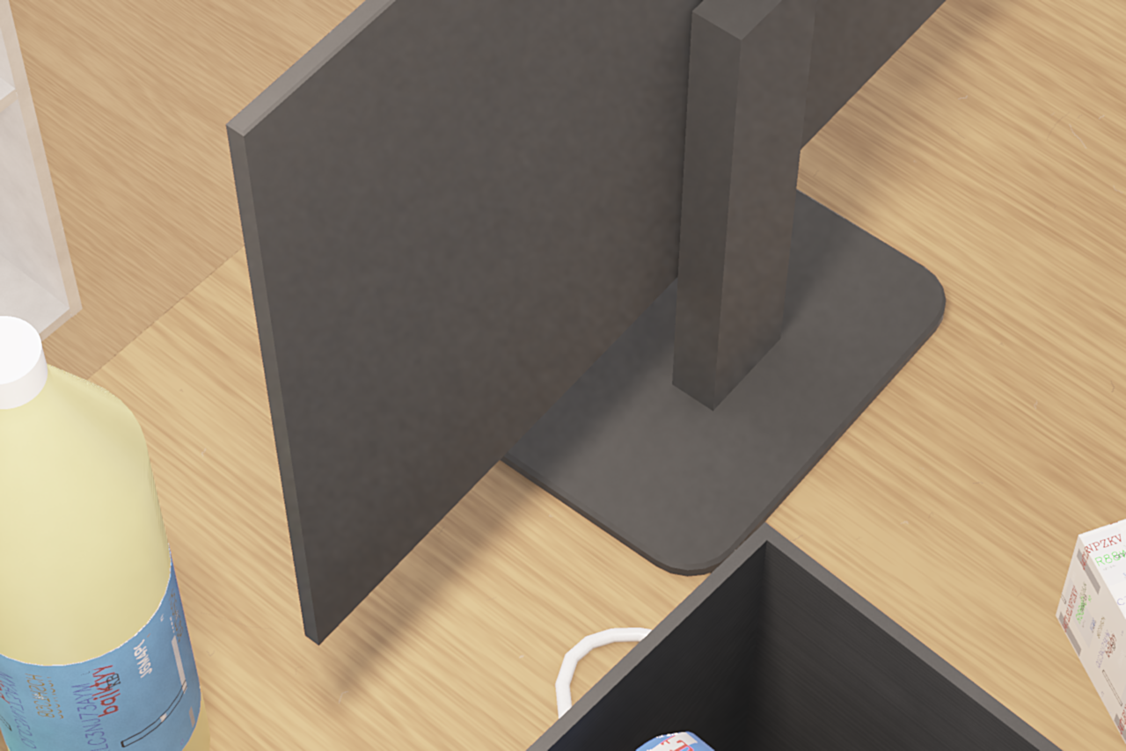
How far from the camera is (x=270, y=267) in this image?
3.237ft

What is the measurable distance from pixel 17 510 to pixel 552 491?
0.36 m

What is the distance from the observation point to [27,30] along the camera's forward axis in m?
2.59

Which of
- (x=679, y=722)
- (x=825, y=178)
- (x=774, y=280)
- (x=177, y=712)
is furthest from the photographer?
(x=825, y=178)

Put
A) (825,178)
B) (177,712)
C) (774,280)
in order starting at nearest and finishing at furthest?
(177,712) → (774,280) → (825,178)

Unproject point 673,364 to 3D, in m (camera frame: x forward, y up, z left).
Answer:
(1.367, 0.005, -0.053)

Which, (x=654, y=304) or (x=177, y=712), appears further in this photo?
(x=654, y=304)

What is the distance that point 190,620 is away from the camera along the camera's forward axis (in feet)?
4.33

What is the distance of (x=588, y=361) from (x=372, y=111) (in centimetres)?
31.6

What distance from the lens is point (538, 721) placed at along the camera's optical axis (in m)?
1.29

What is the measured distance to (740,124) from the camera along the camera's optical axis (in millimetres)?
1199

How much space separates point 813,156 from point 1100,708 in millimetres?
342

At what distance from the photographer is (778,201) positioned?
4.230 ft

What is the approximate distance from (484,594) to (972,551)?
0.23 metres

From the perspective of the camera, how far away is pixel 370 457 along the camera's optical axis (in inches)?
44.96

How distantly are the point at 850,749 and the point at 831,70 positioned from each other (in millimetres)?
346

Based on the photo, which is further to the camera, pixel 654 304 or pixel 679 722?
pixel 654 304

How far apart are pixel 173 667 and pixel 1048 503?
433 millimetres

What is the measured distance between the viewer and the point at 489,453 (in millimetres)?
1242

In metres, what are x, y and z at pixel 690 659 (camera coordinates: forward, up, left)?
(1.101, -0.110, -0.050)

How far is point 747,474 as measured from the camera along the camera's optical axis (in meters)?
1.35

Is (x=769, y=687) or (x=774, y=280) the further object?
(x=774, y=280)

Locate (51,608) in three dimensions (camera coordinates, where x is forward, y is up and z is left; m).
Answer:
(1.093, -0.090, 0.197)
